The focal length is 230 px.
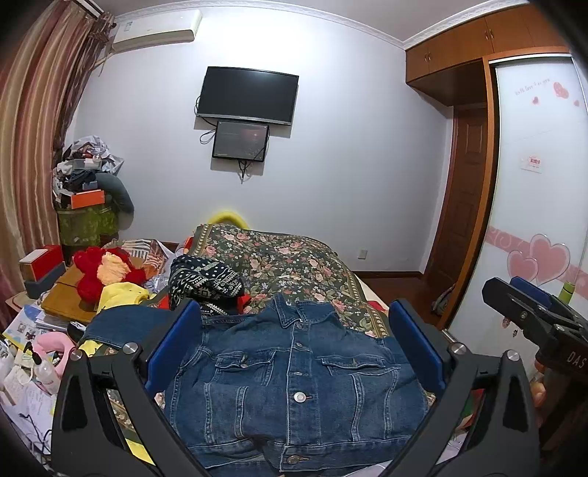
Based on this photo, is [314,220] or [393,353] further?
[314,220]

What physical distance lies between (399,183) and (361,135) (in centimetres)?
59.9

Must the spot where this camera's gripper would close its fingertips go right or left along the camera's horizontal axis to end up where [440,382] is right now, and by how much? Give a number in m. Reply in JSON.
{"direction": "right", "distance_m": 0.054}

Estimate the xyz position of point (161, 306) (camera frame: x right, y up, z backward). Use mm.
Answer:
(-334, -179, -486)

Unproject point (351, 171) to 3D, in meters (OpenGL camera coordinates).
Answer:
(0.502, 0.552, -1.780)

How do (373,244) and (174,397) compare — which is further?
(373,244)

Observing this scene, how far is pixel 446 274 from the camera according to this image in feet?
6.009

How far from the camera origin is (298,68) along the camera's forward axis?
4.586 ft

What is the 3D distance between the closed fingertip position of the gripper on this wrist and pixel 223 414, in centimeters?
23.2

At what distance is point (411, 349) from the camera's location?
81 mm

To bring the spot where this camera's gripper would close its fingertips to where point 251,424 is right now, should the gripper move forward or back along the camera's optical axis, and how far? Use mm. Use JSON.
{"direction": "forward", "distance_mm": 71}

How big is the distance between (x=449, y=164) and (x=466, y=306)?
5.147 feet

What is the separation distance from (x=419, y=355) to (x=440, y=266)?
2.403 metres

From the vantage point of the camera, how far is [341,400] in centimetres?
23.2

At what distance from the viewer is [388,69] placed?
149.6 centimetres

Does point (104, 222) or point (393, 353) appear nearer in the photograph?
point (393, 353)

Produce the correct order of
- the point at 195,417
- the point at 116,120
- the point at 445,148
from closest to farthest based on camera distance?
the point at 195,417, the point at 116,120, the point at 445,148

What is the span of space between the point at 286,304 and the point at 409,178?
1911 millimetres

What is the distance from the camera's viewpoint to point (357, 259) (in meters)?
2.076

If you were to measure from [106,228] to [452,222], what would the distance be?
3039mm

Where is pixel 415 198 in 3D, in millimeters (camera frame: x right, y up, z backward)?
(1244, 387, -1999)

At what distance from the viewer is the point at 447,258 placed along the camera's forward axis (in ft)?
6.077

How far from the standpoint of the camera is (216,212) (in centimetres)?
167.1

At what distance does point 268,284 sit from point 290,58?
5.493 ft

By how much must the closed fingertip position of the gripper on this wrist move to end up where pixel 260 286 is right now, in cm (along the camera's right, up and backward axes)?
(-10.3, -12.9, -59.3)

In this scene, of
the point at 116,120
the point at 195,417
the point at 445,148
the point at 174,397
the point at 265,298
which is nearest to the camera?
the point at 195,417

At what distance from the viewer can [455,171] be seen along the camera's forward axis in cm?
176.3
